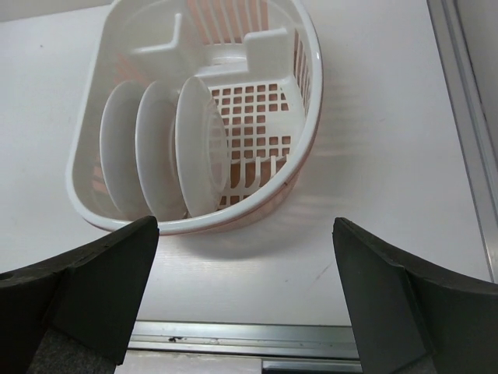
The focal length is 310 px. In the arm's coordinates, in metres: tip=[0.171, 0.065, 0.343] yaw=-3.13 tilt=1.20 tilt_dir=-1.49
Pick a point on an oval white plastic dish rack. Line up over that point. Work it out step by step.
Oval white plastic dish rack: at (253, 50)
Where the gripper would land: (296, 267)
Error right in the image ≈ -0.050 m
Error up in the image ≈ 0.341 m
Image right, in the arm's axes = (cos(yaw), sin(yaw)) = (cos(-3.13), sin(-3.13)) = (-1.000, -0.012)
Image up, in the arm's axes = (-sin(yaw), cos(yaw)) = (0.012, -1.000)
Move = error right × image right + error up × image up = -0.050 × (-1.000, -0.012) + 0.341 × (0.012, -1.000) = (0.054, -0.340) m
New position = tip + move = (0.171, 0.065) + (0.054, -0.340) = (0.225, -0.275) m
Length of the move = √(0.054² + (-0.340)²) = 0.344 m
Lined up to begin with (within 0.02 m)? 0.344 ≥ 0.02, so no
